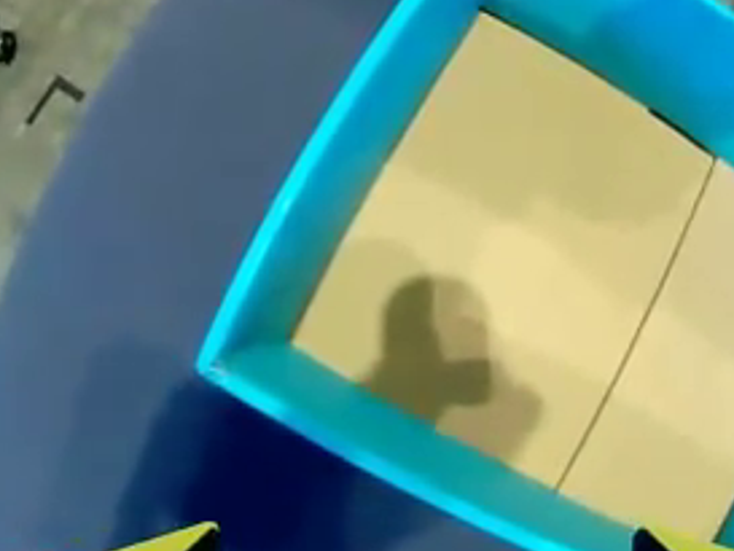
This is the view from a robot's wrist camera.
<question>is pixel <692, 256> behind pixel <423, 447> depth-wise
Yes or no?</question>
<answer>yes</answer>
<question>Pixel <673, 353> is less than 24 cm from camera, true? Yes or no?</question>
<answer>no</answer>
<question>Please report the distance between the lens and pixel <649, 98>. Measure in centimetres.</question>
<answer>roughly 36.4 cm</answer>
